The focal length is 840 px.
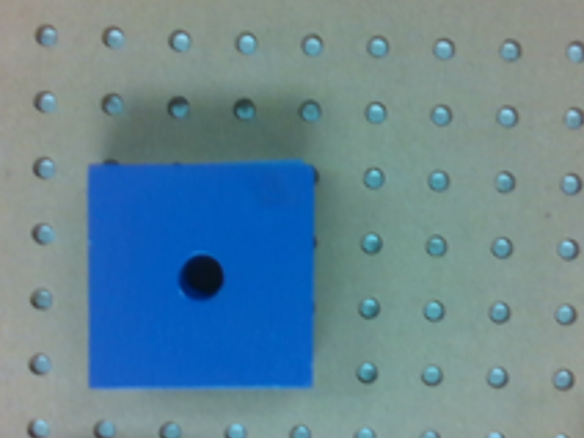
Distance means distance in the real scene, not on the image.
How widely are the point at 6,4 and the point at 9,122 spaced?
0.148 feet

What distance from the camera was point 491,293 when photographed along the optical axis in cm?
32.7

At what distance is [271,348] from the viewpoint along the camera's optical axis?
298mm

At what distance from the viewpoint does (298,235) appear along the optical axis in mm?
299

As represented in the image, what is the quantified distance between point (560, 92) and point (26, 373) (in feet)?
0.77

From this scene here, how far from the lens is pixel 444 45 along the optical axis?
0.33 meters

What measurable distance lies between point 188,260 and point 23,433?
0.330 feet

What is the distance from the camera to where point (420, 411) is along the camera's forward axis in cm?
32.7

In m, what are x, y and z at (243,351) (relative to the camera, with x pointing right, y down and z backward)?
(-0.017, 0.047, -0.298)

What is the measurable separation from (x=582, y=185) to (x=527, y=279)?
0.137ft

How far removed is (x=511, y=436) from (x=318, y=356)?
0.266ft

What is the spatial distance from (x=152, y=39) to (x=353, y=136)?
0.282 feet

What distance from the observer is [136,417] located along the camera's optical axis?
328 mm

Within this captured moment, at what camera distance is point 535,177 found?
32.8 centimetres

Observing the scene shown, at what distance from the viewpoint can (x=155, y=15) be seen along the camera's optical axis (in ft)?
1.08

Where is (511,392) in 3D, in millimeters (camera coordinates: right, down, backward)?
(85, 68, -327)

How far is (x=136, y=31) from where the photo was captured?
33.0 cm

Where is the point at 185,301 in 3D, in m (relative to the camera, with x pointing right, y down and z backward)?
(-0.038, 0.029, -0.299)
